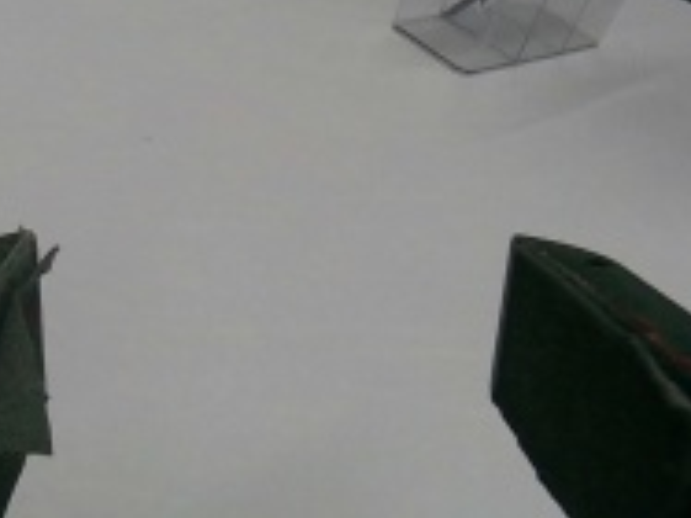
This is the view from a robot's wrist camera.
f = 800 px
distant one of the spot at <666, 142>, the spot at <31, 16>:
The spot at <666, 142>
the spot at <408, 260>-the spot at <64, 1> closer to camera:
The spot at <408, 260>
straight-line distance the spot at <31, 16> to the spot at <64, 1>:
25mm
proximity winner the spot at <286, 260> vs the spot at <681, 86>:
The spot at <286, 260>
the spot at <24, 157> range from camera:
285mm
